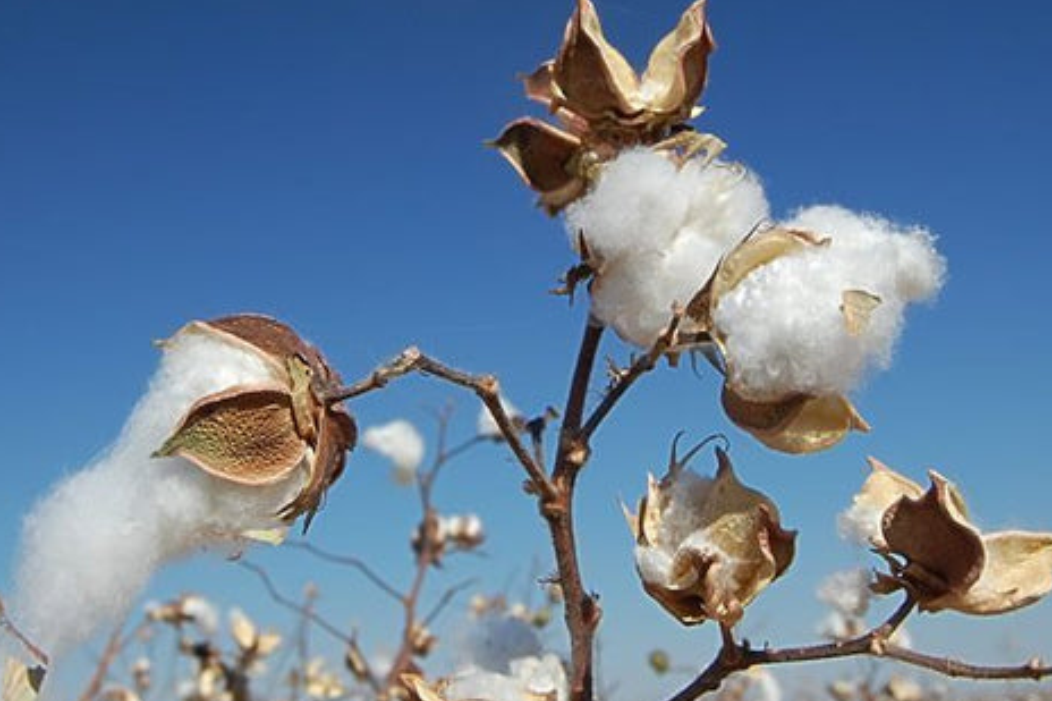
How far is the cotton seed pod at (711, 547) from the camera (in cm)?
25.8
